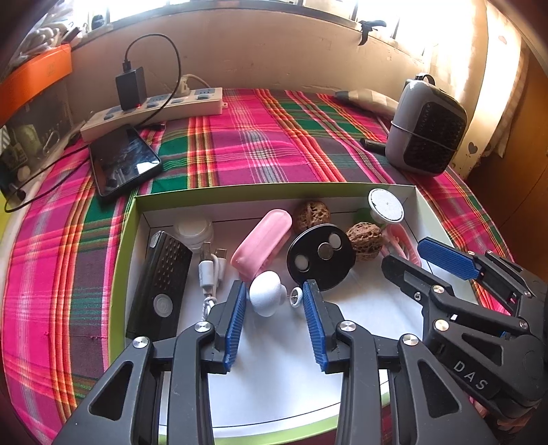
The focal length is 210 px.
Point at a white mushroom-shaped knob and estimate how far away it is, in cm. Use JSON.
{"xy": [266, 297], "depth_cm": 10.7}
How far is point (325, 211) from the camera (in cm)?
14.5
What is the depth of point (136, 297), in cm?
9.0
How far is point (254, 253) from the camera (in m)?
0.12
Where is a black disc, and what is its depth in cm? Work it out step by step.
Position in the image: (320, 260)
Endpoints: (305, 230), (334, 286)
Apparent size = √((334 − 305)² + (286 − 230)²) = 63 px
True size ≈ 4.0 cm
Distance = focal length × true size ÷ apparent size = 210 × 4.0 ÷ 63 = 13.3 cm
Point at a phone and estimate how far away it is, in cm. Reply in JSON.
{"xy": [125, 161], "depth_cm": 17.9}
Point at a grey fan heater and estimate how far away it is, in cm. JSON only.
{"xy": [426, 132], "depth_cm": 18.9}
